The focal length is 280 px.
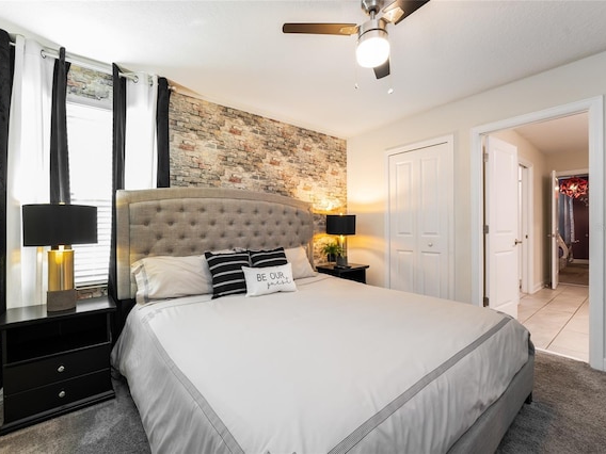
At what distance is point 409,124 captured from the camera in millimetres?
3763

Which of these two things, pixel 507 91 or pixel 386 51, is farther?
pixel 507 91

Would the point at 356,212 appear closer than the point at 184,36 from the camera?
No

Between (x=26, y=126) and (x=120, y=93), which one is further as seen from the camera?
(x=120, y=93)

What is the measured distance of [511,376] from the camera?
1652 millimetres

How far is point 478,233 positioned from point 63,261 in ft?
12.7

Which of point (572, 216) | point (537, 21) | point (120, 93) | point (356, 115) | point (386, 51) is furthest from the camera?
point (572, 216)

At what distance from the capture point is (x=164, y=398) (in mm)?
1241

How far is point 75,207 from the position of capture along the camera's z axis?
6.30 ft

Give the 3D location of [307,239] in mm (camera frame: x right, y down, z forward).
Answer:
(55, 165, 3749)

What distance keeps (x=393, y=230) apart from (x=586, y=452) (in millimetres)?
2692

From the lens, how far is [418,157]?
12.0ft

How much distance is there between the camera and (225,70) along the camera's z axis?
8.34 feet

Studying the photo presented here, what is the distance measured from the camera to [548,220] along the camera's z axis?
18.9 ft

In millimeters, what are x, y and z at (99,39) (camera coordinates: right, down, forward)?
(-1543, -1417, 2083)

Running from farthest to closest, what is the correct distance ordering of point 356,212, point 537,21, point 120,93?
point 356,212
point 120,93
point 537,21

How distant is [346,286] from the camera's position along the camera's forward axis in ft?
8.98

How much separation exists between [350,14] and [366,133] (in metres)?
2.49

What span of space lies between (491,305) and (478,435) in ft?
7.74

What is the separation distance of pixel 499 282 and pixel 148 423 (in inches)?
145

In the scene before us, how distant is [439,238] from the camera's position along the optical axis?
3.51 metres

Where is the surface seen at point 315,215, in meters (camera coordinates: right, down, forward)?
(0.17, -0.16, 4.15)

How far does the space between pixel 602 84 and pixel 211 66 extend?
3.30m
